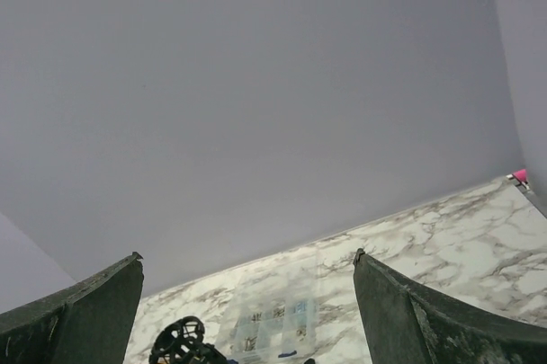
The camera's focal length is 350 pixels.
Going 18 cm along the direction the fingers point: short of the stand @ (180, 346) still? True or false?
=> false
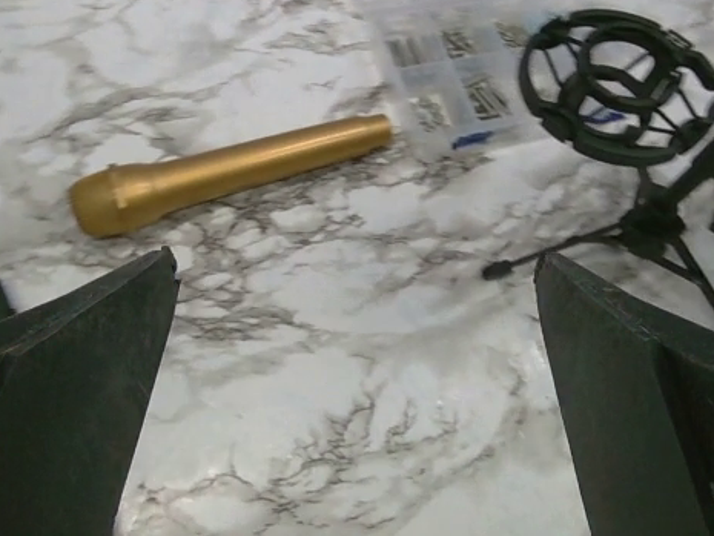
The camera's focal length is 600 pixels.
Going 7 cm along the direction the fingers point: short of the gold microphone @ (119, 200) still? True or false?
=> true
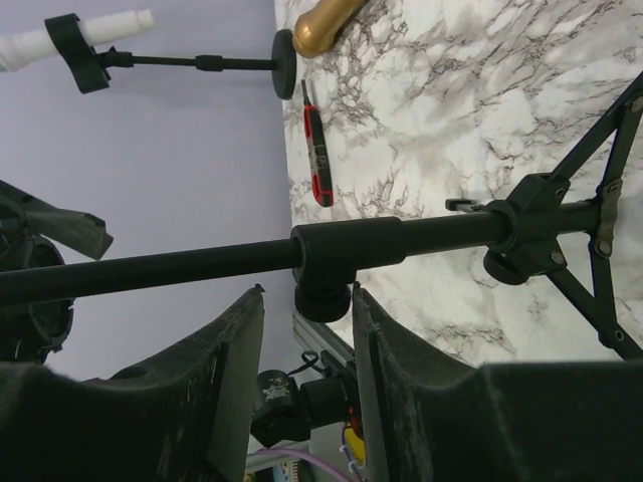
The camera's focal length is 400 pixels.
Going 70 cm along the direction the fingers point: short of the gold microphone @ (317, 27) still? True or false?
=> false
